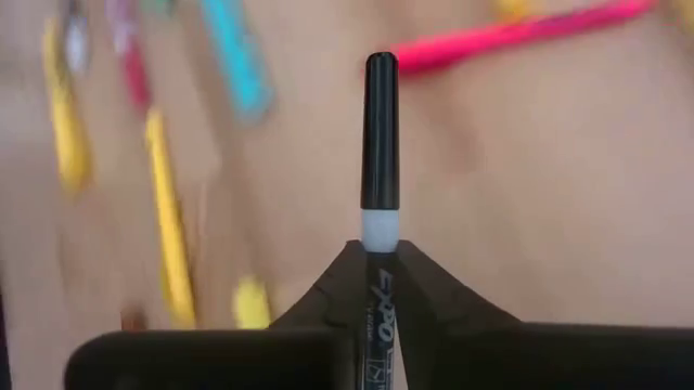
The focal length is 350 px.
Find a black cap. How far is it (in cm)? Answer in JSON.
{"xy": [380, 157], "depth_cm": 10.1}
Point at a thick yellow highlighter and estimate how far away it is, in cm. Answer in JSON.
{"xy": [177, 280], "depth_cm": 20.5}
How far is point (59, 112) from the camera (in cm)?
25.5
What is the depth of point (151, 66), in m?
0.246
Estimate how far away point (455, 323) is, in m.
0.061
